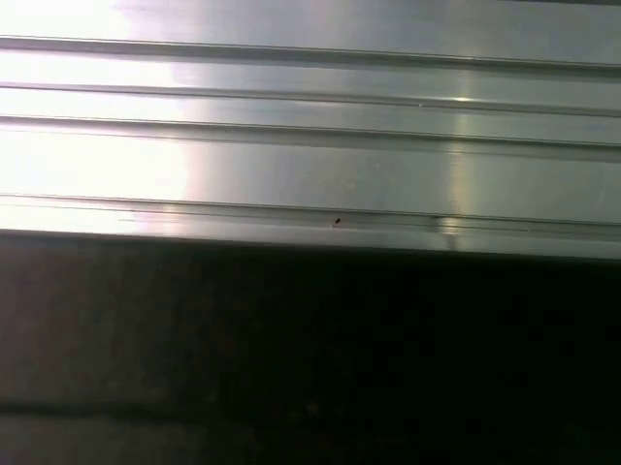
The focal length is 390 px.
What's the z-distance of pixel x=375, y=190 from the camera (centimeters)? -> Approx. 18.5 cm.
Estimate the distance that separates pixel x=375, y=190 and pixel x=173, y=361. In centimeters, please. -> Approx. 12.1 cm.
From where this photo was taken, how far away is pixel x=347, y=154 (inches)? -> Approx. 7.3 in.
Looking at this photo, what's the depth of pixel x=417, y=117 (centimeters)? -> Approx. 18.5 cm.
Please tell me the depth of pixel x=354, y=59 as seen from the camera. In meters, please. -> Approx. 0.185 m.
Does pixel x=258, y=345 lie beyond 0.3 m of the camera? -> Nope.
